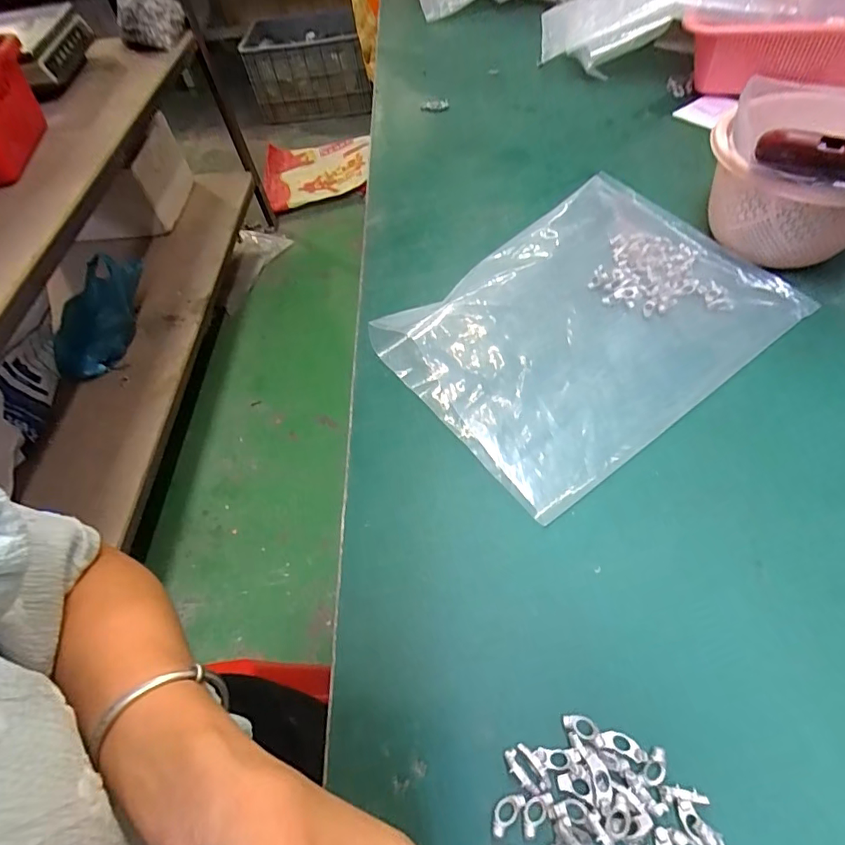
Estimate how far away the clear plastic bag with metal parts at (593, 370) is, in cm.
37.5
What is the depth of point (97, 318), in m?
1.10
